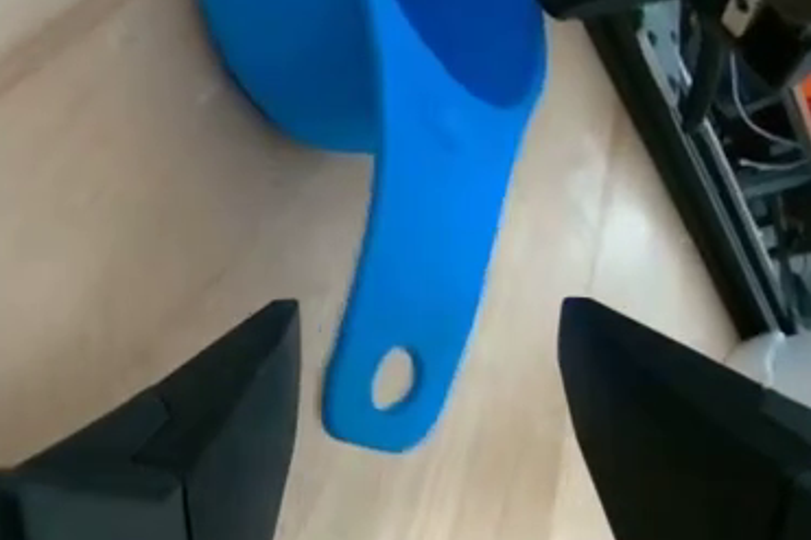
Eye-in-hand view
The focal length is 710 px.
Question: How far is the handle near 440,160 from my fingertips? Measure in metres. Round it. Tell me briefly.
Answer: 0.03 m from the fingertips.

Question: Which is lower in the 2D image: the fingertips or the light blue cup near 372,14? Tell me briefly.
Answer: The fingertips are lower in the 2D image.

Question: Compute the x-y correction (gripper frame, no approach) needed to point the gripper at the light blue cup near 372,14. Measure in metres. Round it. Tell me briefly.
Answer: The gripper should go 0.01 m left and 0.05 m up.

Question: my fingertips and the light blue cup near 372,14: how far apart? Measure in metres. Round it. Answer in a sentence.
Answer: The fingertips are 0.05 m from the light blue cup near 372,14.

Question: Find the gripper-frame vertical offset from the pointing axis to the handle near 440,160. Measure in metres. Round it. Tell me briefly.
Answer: Move 0.02 m up.

